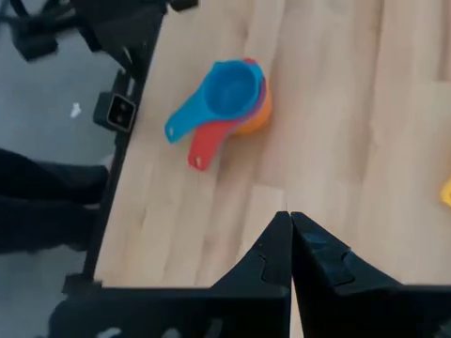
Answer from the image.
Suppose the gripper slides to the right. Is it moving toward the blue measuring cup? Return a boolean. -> false
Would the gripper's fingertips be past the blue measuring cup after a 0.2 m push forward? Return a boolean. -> false
